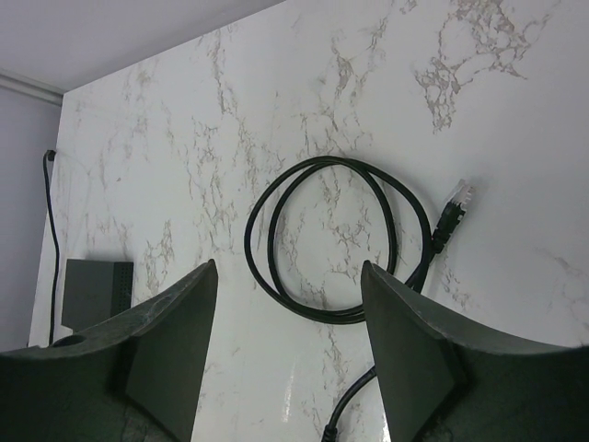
Q: Are the gripper fingertips closer than 5 cm to the plug located at <453, 214>? (yes/no)
A: no
